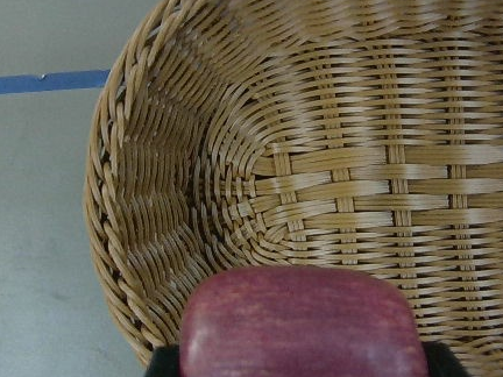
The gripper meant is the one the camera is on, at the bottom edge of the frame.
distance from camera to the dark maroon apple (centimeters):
13
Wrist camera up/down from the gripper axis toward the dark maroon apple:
up
